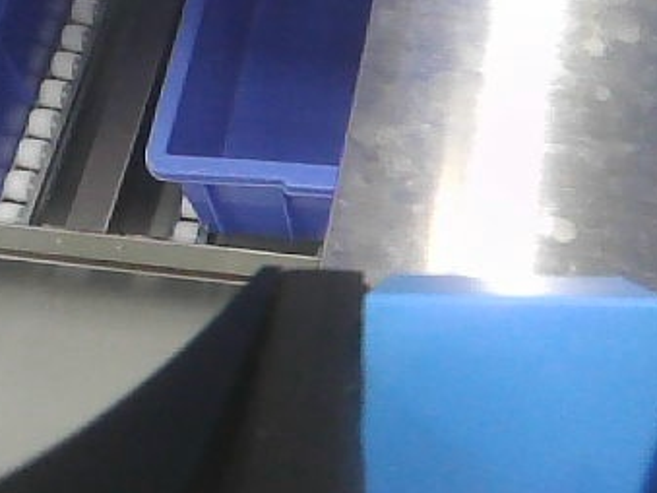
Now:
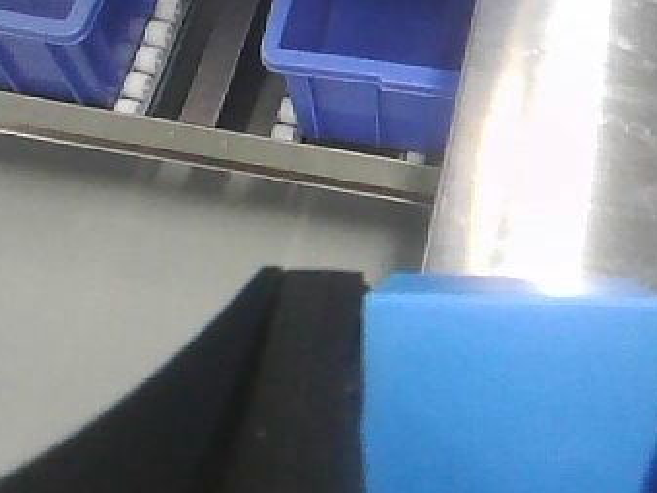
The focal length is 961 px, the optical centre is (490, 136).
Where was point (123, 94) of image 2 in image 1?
[3, 197]
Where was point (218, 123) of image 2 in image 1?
[109, 230]
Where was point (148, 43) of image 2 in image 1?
[30, 136]
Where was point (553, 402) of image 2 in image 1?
moved
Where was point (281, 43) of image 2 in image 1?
[170, 149]
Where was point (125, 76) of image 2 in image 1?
[3, 179]
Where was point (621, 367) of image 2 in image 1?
moved
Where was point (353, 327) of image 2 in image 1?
on the gripper
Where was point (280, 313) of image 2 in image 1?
on the gripper
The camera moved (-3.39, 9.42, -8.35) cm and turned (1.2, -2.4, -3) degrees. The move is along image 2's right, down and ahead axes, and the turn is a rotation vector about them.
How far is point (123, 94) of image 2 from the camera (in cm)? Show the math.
Same point in image 1: (3, 197)
Lens distortion: small
Without the rotation = (3, 197) rotated by (-1.2, 2.4, 3) degrees = (49, 192)
Shift in y = 192 − 94 = 98 px
Pixels from centre = 192 − 136 = 56 px
Depth = (focal length × move down − pixels from centre × move ahead) ÷ shift = (961 × 9.42 − 56 × (-8.35)) ÷ 98 = (9052.62 − (-467.6)) ÷ 98 = 9520.22 ÷ 98 = 97.1 cm
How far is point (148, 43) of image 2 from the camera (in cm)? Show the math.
Same point in image 1: (30, 136)
Lens distortion: small
Without the rotation = (30, 136) rotated by (-1.2, 2.4, 3) degrees = (79, 133)
Shift in y = 133 − 43 = 90 px
Pixels from centre = 133 − 136 = -3 px
Depth = (focal length × move down − pixels from centre × move ahead) ÷ shift = (961 × 9.42 − (-3) × (-8.35)) ÷ 90 = (9052.62 − 25.05) ÷ 90 = 9027.57 ÷ 90 = 100.3 cm
